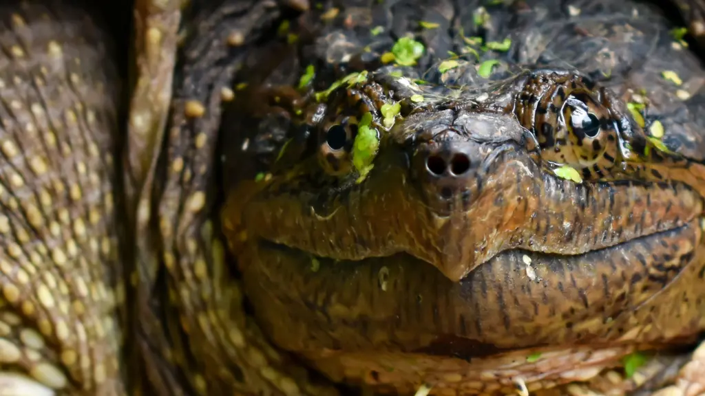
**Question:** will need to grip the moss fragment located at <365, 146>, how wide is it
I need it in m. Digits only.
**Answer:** 0.005

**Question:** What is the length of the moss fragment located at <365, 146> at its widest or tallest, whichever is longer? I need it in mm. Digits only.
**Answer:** 13

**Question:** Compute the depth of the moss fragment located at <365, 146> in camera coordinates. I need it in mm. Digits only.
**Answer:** 193

